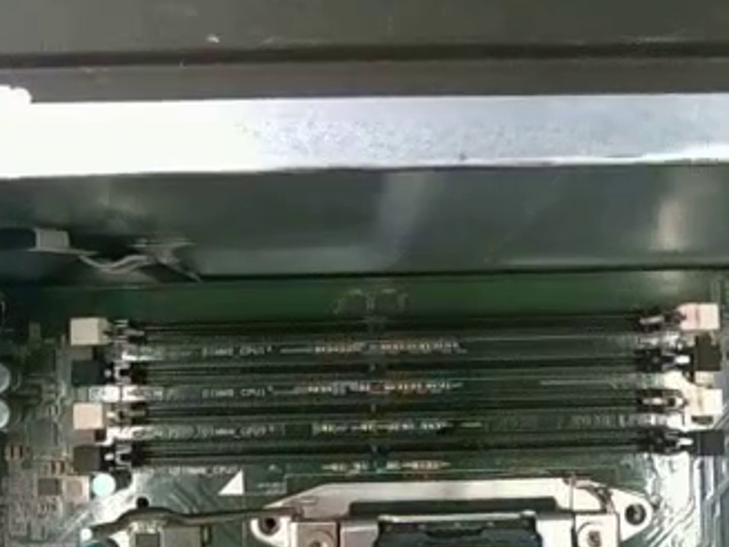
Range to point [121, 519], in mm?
I'd say 219 millimetres.
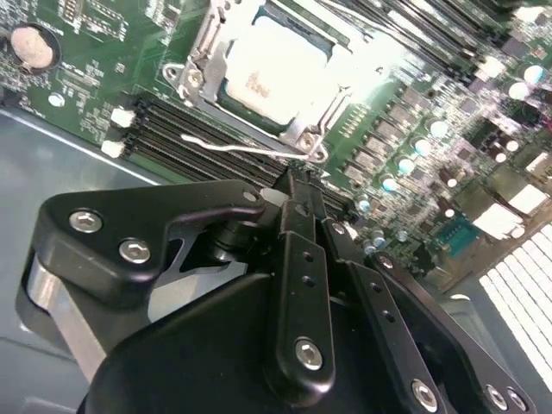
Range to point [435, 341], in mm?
I'd say 93 millimetres.
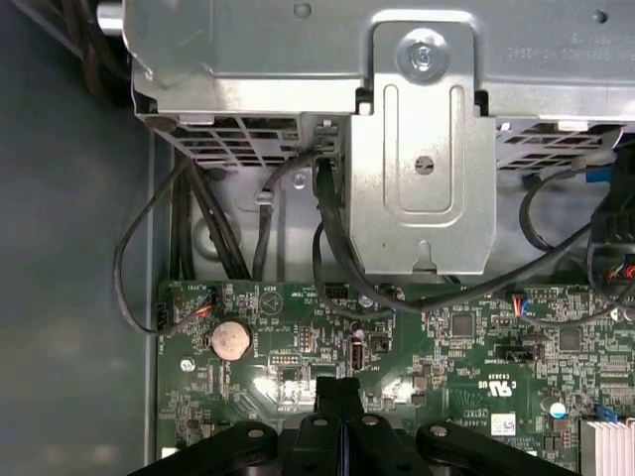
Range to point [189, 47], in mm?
I'd say 130 millimetres.
